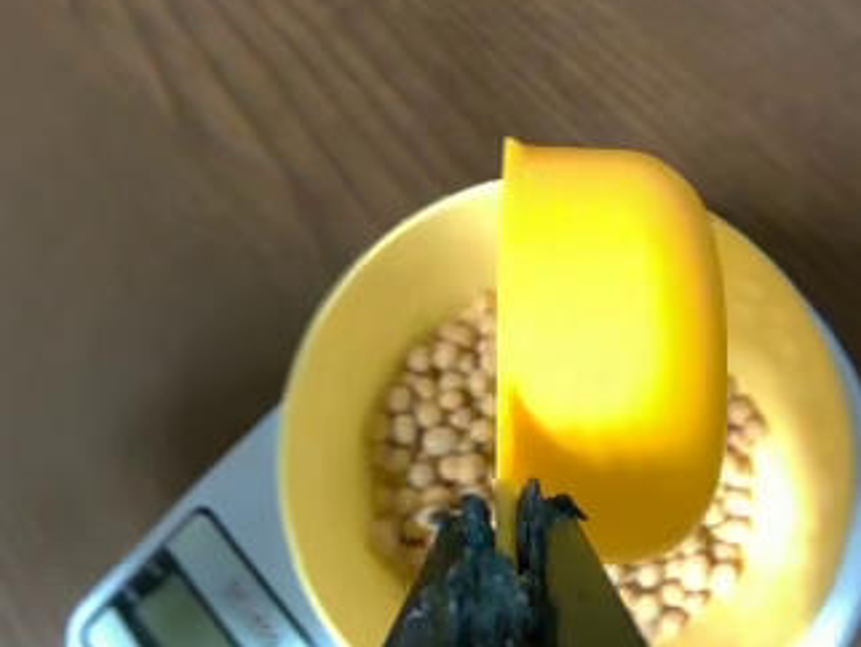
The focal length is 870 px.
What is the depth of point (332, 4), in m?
0.322
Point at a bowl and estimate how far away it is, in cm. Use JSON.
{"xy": [405, 287], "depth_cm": 20.9}
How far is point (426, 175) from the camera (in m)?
0.294
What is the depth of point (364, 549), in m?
0.196
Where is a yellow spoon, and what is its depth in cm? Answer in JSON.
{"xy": [608, 249], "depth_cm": 10.4}
